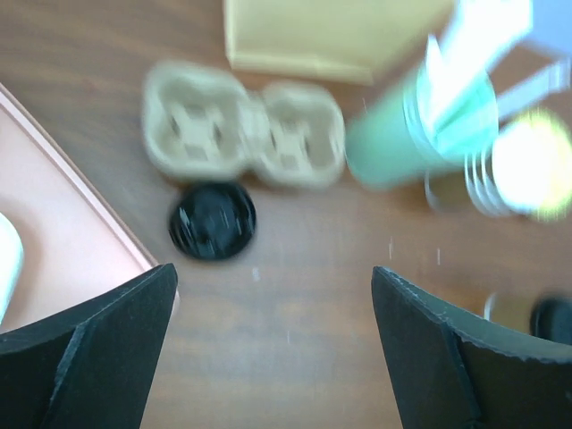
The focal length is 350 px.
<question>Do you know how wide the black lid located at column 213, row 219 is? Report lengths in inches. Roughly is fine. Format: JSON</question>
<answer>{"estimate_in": 4}</answer>
